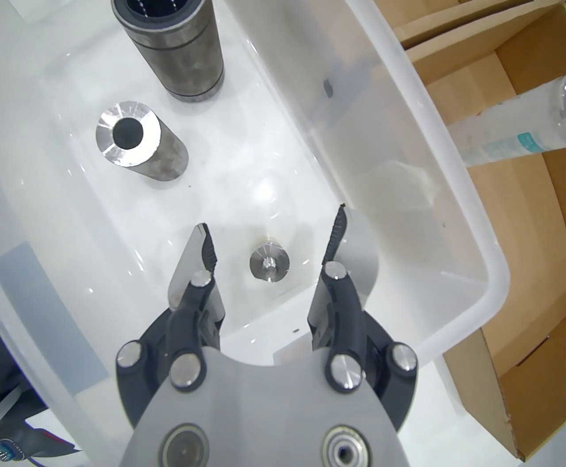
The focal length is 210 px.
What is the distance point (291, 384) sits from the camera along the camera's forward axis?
0.054 m

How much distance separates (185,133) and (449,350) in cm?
29.3

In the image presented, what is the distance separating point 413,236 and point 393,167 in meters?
0.046

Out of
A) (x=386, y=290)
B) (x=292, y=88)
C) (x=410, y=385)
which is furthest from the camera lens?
(x=386, y=290)

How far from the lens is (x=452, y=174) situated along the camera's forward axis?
0.275 feet

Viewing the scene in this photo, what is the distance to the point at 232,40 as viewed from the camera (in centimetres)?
16.8

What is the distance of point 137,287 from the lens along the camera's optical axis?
17.1cm

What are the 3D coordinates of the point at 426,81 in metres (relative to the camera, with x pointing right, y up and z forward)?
(0.129, 0.120, 0.165)

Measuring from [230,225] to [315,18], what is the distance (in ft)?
0.464

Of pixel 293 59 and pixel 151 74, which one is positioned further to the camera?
pixel 151 74

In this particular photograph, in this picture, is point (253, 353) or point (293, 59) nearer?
point (293, 59)

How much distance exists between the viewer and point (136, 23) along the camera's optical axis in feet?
0.329

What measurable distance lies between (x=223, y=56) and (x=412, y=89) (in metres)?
0.156

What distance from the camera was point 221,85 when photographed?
0.553ft

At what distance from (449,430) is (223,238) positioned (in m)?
0.311

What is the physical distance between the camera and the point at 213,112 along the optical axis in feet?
0.559

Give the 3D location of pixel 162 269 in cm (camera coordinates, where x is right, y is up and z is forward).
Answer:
(-9.1, -3.8, 17.2)

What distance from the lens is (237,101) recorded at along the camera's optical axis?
0.171 metres

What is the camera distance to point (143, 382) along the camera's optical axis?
6.0cm

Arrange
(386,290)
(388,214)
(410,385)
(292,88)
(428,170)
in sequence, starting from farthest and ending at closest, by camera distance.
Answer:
(386,290), (292,88), (388,214), (428,170), (410,385)

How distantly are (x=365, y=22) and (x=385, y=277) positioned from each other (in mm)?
176

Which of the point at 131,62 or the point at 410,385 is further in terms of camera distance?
the point at 131,62

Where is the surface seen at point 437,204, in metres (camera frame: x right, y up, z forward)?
(0.078, 0.009, 0.096)
